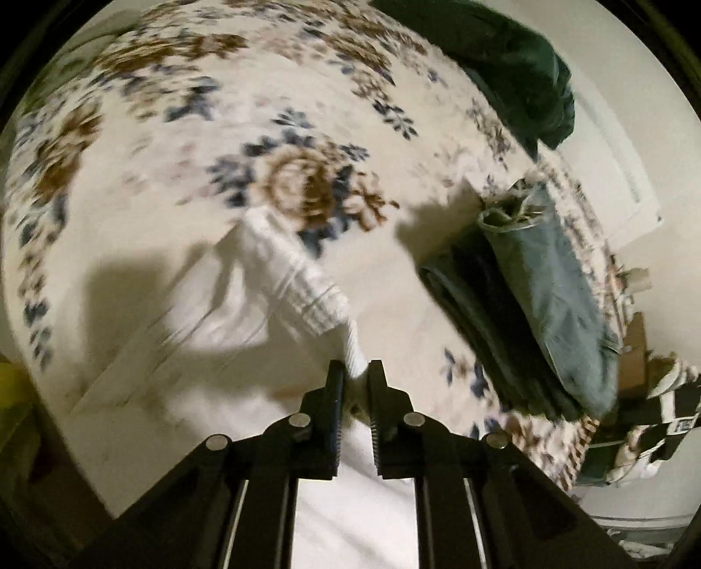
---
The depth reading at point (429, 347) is 0.31 metres.
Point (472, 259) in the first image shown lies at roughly 0.33 metres from the camera.
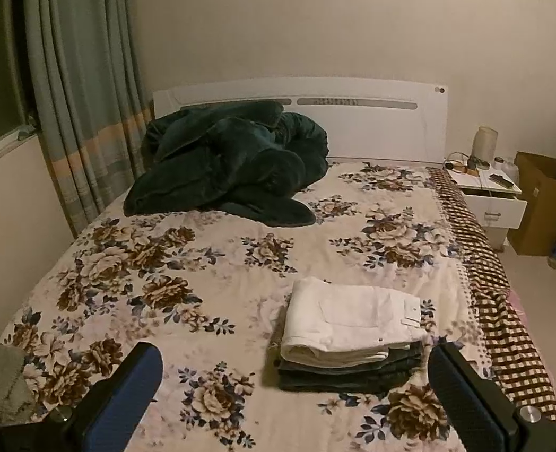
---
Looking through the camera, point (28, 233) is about 1.17 metres away.
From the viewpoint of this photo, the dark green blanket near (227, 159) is 1.28 metres away.
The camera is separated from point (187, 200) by 1.35 metres.
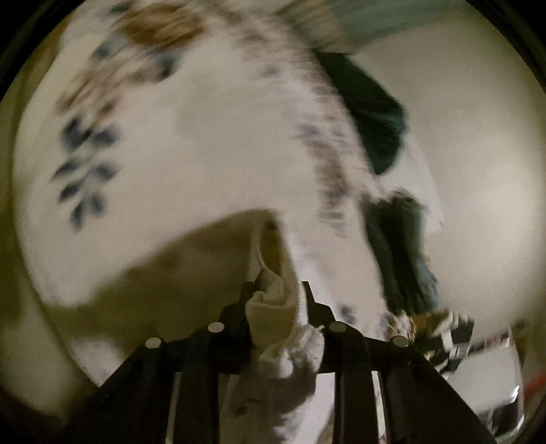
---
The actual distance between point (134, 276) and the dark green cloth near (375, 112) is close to 1.23 metres.
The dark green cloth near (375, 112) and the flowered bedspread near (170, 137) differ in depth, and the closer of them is the flowered bedspread.
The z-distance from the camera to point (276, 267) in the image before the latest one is 1.05 metres.
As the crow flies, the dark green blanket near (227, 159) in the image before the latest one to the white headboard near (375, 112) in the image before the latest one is 0.93 metres.
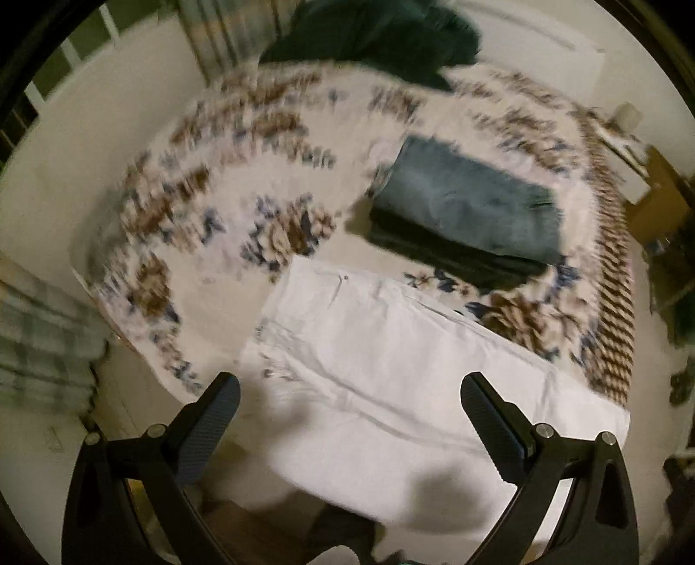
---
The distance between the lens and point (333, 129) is 0.62 metres.
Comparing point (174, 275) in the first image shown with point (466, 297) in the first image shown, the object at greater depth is point (466, 297) in the first image shown.
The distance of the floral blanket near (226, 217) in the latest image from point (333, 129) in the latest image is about 0.36 metres.
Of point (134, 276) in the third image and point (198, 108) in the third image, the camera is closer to point (134, 276) in the third image.
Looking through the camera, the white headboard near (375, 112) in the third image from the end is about 1.71 metres away.
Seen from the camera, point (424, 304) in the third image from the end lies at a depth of 0.85 metres.
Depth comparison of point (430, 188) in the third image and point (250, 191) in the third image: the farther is point (430, 188) in the third image.
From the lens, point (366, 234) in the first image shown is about 0.31 metres away.
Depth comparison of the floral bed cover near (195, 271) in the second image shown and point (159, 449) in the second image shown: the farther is the floral bed cover near (195, 271) in the second image shown.
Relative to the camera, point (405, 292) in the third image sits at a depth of 0.46 metres.
